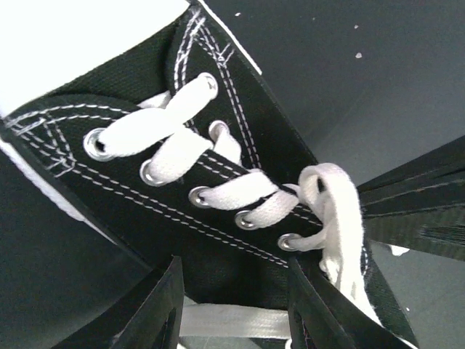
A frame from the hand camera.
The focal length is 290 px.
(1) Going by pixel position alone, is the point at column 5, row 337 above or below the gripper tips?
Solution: below
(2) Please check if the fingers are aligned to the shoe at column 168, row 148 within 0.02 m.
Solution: no
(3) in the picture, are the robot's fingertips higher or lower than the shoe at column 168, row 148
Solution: lower
